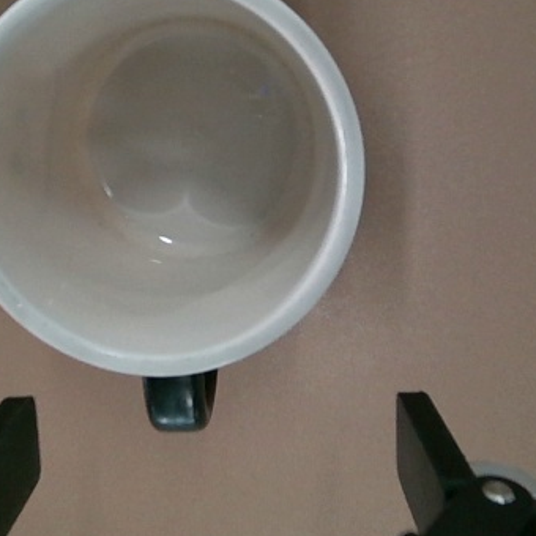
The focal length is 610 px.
Query: Along the line the hand is pointing, how far ahead of the fingertips does the mug seen at (153, 163) lie?
Result: Roughly 64 millimetres.
Query: With depth held fixed, what translation aligns the gripper with the mug seen at (153, 163)?
Result: Move the gripper 27 millimetres to the left and 59 millimetres up.
